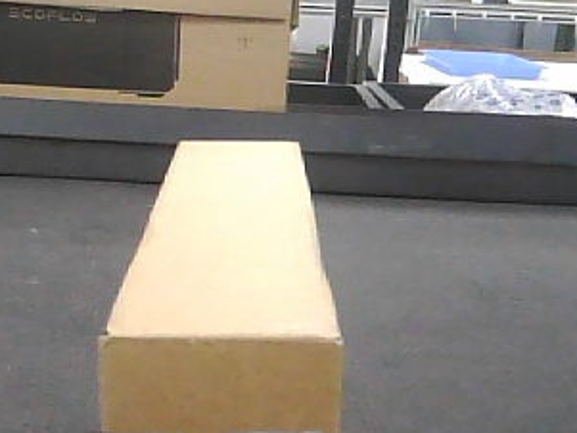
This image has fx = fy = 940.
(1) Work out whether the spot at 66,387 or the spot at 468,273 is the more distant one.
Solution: The spot at 468,273
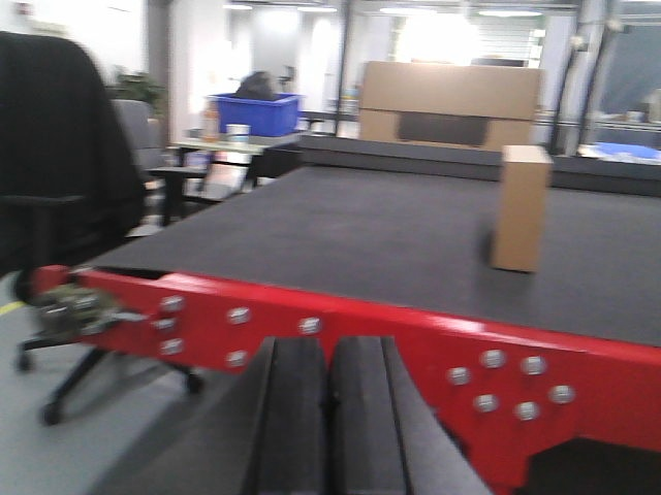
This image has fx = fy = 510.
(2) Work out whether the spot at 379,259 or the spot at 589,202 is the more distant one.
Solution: The spot at 589,202
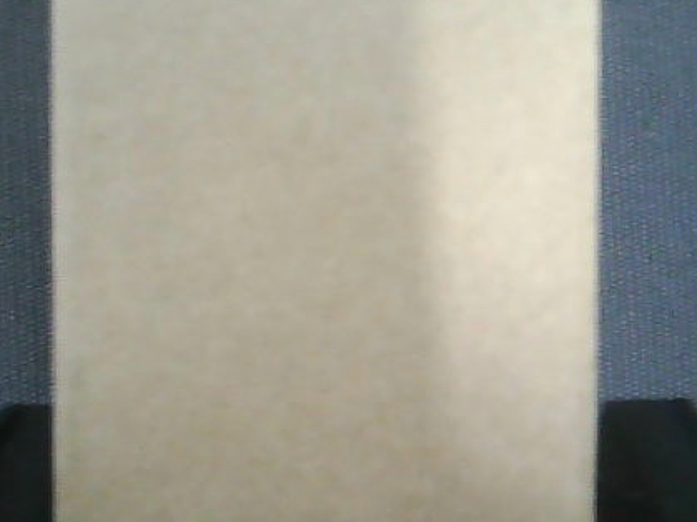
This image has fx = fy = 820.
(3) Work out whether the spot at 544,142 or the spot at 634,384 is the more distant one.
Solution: The spot at 634,384
